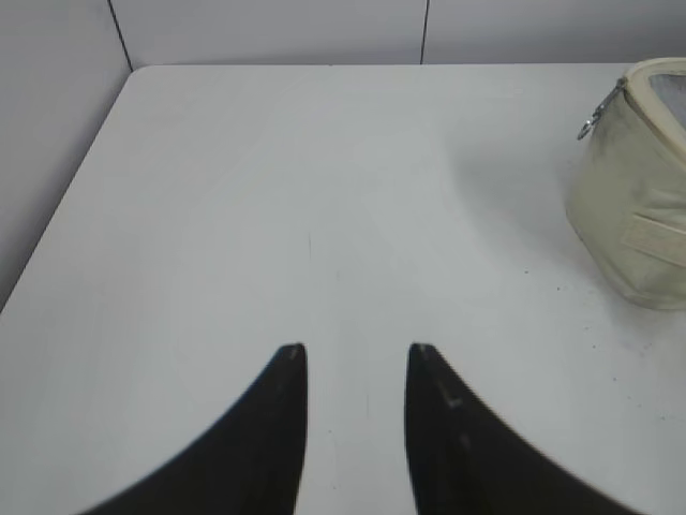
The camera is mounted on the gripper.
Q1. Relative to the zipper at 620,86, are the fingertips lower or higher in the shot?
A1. lower

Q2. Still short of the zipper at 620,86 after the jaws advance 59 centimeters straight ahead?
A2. no

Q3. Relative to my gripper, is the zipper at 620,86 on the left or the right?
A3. right

